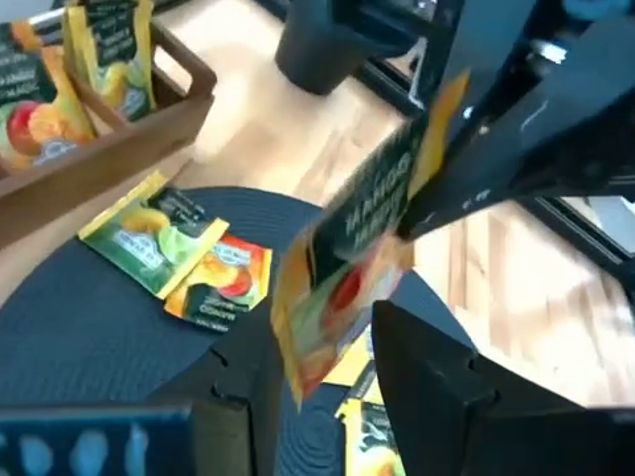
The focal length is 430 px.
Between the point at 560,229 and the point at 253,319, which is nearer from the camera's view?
the point at 253,319

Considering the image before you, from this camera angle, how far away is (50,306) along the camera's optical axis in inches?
8.65

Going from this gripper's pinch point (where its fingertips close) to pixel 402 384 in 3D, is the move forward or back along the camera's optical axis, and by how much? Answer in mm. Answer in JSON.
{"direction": "back", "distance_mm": 24}

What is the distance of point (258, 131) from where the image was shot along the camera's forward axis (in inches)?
16.02

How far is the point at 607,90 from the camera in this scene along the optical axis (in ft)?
0.372

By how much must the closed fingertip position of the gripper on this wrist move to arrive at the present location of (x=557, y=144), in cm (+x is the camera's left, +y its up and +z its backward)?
(-6.0, 4.5, -0.9)

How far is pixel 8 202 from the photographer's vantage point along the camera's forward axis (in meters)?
0.202

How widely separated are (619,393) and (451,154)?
0.509 metres

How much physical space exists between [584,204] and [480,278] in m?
0.397

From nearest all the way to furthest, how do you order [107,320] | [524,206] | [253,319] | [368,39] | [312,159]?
[253,319], [368,39], [107,320], [312,159], [524,206]

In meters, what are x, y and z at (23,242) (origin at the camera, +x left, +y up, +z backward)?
(0.166, -0.003, -0.232)

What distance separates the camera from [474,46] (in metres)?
0.128

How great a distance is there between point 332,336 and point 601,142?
9.4 cm

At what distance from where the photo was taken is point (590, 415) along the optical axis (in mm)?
42

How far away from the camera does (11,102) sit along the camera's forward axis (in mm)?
224

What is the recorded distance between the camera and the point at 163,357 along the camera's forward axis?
0.776 ft

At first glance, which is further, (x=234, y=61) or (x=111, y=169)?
(x=234, y=61)

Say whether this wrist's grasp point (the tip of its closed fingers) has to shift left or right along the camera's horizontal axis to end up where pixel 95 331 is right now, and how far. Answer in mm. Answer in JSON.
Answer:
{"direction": "left", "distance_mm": 125}

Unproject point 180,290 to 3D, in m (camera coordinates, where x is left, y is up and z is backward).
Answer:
(0.086, -0.033, -0.263)

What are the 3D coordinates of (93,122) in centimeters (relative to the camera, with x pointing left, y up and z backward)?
(14.2, 7.3, -26.3)

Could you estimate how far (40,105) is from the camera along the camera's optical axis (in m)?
0.237

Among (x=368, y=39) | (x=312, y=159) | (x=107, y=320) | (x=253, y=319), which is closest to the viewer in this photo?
(x=253, y=319)

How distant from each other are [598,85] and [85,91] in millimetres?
265

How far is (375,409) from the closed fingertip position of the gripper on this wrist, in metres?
0.206

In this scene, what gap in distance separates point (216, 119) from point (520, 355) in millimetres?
367

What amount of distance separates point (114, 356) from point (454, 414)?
207mm
